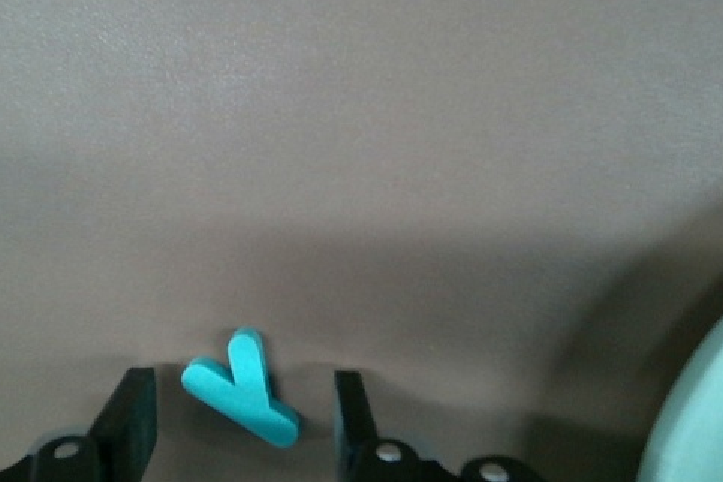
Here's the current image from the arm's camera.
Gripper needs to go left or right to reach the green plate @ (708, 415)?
right
